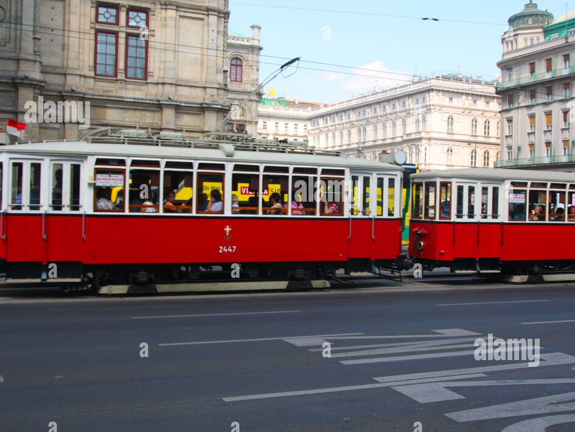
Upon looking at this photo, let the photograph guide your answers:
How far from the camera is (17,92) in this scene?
118 feet

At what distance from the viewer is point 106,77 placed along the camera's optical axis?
38.6 m

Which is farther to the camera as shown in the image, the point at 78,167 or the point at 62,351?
the point at 78,167

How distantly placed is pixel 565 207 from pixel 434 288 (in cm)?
575

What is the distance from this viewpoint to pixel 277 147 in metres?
17.2

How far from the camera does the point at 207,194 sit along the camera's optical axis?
627 inches

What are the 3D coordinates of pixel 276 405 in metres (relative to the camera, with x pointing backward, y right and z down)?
(-6.74, -0.10, 1.83)

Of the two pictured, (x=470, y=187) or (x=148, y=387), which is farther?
(x=470, y=187)

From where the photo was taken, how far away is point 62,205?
48.7 ft

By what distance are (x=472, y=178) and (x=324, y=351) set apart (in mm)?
11043

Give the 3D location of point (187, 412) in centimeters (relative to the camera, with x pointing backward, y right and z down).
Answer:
(-647, -91, 181)

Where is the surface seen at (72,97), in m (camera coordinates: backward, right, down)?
(-37.43, -11.26, -6.20)

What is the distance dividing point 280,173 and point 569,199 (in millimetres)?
9488

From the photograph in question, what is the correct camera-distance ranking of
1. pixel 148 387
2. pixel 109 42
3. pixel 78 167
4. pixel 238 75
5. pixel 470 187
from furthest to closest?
pixel 238 75
pixel 109 42
pixel 470 187
pixel 78 167
pixel 148 387

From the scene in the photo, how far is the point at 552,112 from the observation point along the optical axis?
7099cm

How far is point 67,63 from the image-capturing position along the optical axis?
3765 centimetres

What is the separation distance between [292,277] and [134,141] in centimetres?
491

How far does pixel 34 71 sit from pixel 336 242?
2510cm

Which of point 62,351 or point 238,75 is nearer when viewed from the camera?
point 62,351

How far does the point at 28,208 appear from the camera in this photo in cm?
1459

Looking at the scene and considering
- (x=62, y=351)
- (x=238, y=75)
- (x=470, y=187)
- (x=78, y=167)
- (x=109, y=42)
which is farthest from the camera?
(x=238, y=75)

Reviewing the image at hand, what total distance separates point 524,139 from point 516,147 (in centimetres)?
145

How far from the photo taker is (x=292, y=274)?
17.1 metres
